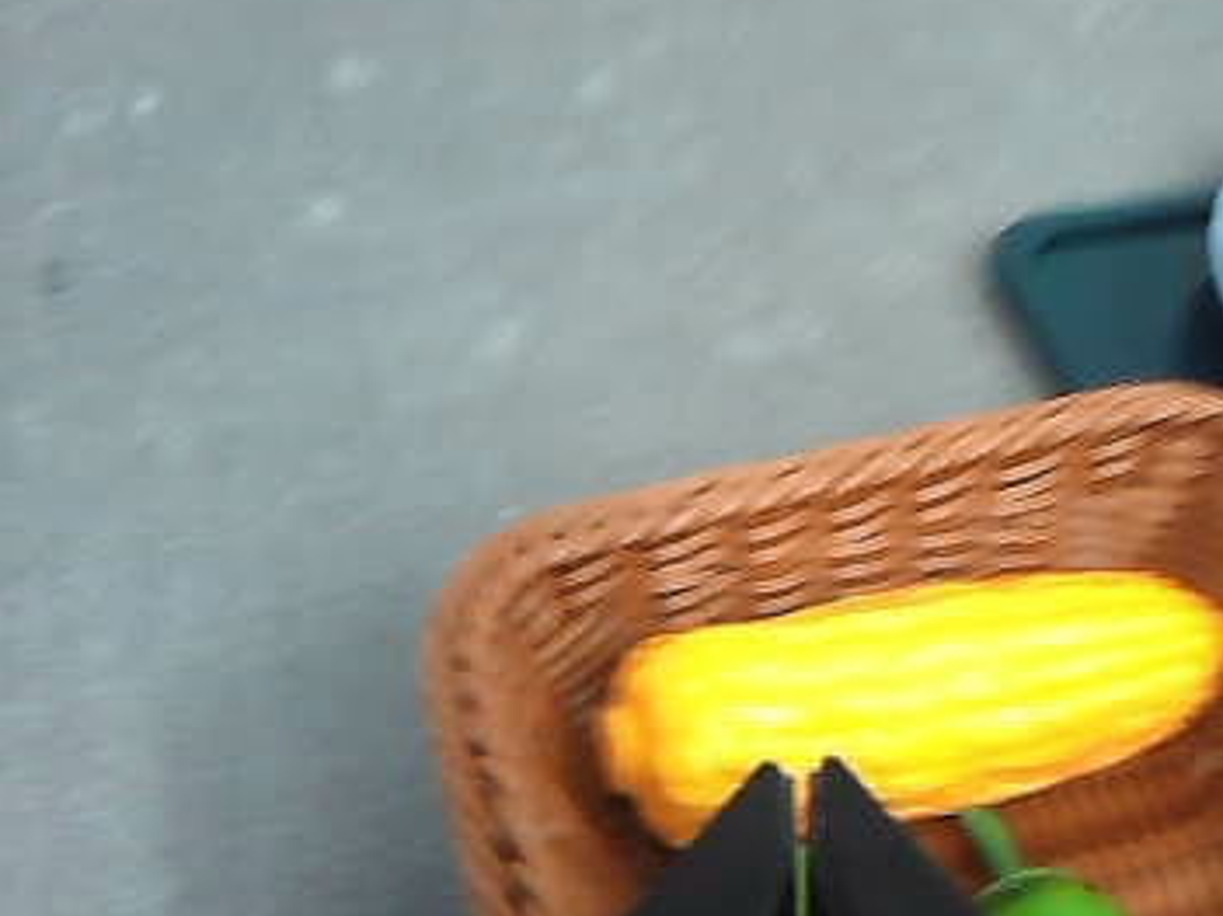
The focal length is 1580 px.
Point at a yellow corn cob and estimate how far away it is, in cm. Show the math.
Location: (966, 691)
Edges: (902, 591), (933, 812)
Size in pixels = sqrt((933 - 902)^2 + (812 - 591)^2) = 223 px
True size: about 4.5 cm
Distance = focal length * true size / size in pixels = 1580 * 4.5 / 223 = 31.9 cm
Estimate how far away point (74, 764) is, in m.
0.356
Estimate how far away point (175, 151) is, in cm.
51.5
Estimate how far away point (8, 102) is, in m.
0.528
